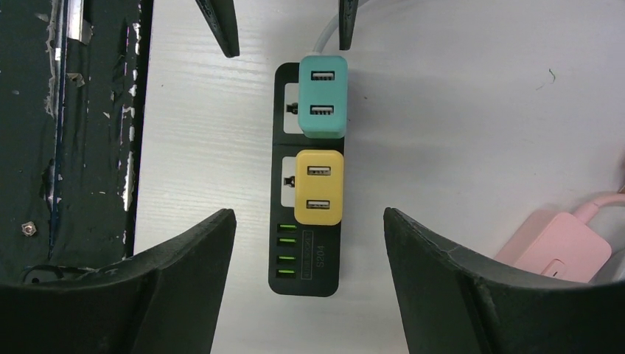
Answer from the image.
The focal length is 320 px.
Prompt: With y measured downward from the top of the image, whose center has the lower y number, the teal plug @ (322,105) or the yellow plug @ (318,162)?
a. the yellow plug
b. the teal plug
Response: b

Prompt: In a top-to-bottom list of what's in the photo, would the teal plug @ (322,105) be placed after the yellow plug @ (318,162)?
a. yes
b. no
Response: b

